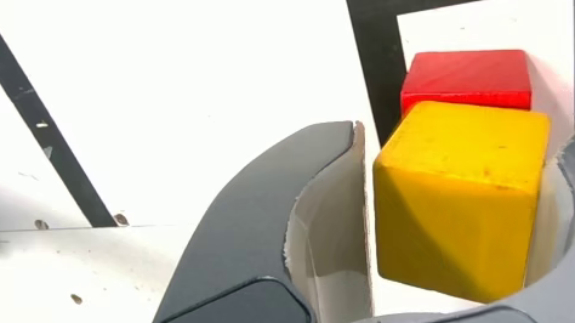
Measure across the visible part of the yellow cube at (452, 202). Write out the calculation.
Physical size ≈ 5.3 cm
Opposite edges: (438, 290), (469, 104)
Size in the image = sqrt((469 - 438)^2 + (290 - 104)^2) = 189 px
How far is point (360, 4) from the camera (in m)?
0.177
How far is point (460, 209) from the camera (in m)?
0.110
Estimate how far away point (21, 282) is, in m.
0.338
